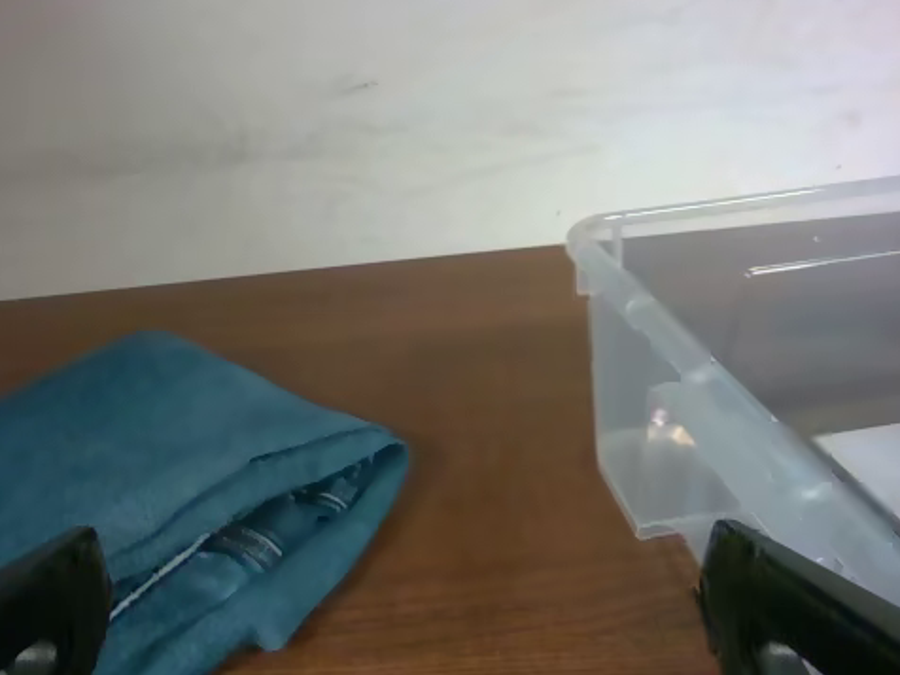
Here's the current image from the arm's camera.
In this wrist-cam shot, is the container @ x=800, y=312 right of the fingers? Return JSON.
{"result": true}
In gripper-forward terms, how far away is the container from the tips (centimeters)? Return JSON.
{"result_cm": 24.0}
